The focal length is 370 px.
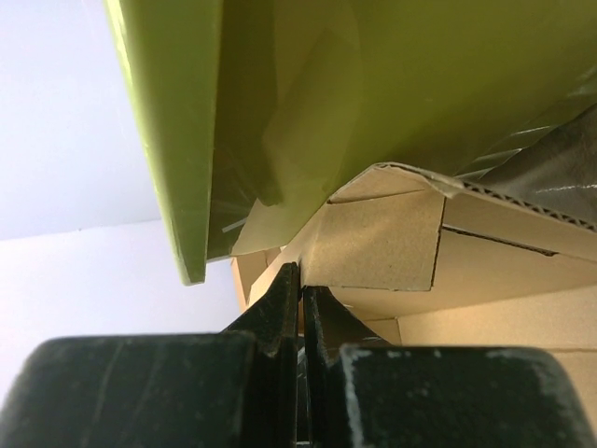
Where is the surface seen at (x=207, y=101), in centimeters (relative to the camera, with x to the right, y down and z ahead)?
(-1.7, -2.2, 6.3)

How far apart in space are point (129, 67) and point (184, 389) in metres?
0.046

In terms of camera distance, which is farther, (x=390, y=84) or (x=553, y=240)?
(x=553, y=240)

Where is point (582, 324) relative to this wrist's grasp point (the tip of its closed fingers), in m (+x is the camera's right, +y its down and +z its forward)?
(0.129, 0.026, 0.017)

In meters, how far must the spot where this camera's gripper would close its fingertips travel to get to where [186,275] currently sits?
0.052

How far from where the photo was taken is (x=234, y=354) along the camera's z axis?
34mm

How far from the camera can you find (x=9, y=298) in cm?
75.3

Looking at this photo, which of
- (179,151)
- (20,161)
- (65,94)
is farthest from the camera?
(20,161)

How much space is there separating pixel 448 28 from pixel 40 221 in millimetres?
925

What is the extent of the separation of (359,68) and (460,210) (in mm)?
52

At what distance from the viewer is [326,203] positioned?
0.405 ft

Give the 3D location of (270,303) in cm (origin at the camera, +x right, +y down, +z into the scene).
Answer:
(-1.0, 2.0, 10.2)

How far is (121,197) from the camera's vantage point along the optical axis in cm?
79.3

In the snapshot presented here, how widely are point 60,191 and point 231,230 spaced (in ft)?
2.435

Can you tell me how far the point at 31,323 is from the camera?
2.437ft

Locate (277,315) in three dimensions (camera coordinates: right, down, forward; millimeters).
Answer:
(-7, 22, 93)

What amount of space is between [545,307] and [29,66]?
0.634 meters

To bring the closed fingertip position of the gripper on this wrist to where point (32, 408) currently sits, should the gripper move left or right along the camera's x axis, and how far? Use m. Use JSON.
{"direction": "left", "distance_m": 0.021}

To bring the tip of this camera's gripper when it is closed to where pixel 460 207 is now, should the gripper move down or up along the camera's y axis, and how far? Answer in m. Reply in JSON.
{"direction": "up", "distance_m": 0.024}

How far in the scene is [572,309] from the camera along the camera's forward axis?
0.170m

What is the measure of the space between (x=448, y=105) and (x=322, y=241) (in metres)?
0.055

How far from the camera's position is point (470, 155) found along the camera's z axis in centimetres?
14.5

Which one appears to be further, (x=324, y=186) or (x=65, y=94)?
(x=65, y=94)

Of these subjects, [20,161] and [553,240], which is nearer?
[553,240]

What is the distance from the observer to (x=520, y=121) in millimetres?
133

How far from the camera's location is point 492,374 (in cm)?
3.2

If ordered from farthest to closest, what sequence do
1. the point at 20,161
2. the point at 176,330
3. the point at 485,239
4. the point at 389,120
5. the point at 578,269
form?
1. the point at 176,330
2. the point at 20,161
3. the point at 578,269
4. the point at 485,239
5. the point at 389,120
